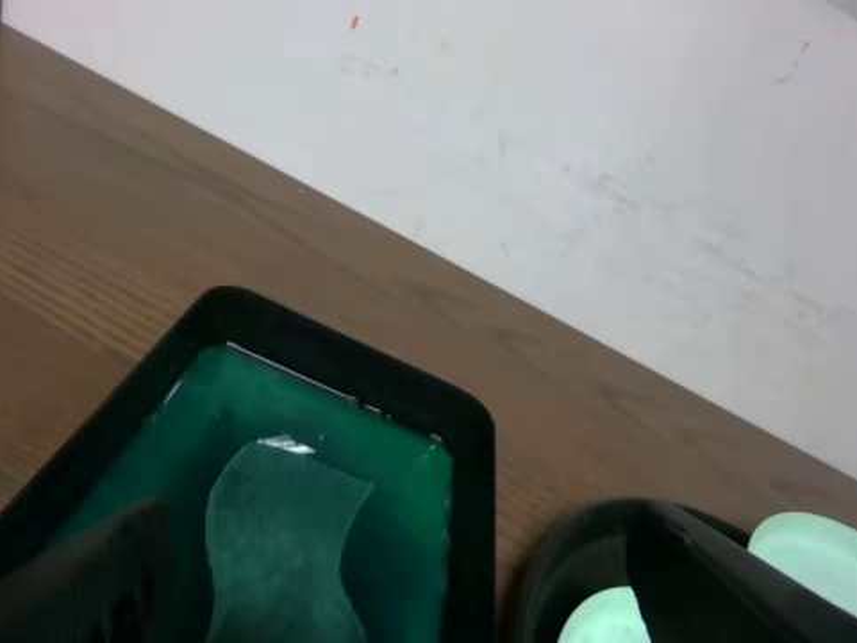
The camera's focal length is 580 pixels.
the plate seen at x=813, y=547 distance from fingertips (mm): 445
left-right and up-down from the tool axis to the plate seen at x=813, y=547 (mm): 291 to the right; 250 down
